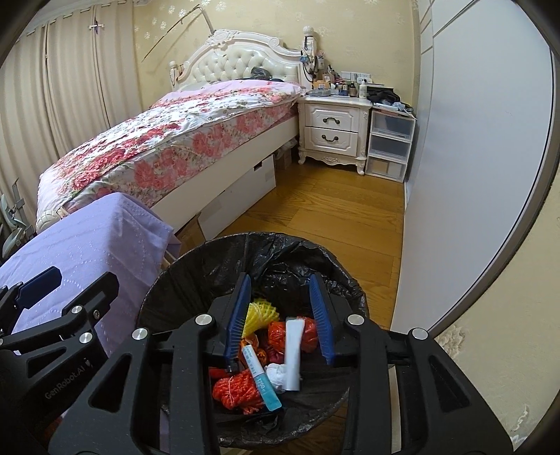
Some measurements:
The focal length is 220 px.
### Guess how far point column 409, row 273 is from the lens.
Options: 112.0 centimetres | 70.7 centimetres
70.7 centimetres

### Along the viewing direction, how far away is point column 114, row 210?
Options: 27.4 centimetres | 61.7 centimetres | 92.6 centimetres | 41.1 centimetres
27.4 centimetres

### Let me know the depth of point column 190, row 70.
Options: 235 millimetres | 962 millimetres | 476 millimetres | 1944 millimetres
1944 millimetres

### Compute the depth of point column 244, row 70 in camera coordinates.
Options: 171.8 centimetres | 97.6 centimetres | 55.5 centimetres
171.8 centimetres

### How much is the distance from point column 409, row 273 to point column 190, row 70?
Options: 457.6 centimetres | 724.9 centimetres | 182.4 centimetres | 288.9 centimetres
288.9 centimetres

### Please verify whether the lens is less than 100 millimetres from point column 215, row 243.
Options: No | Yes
No

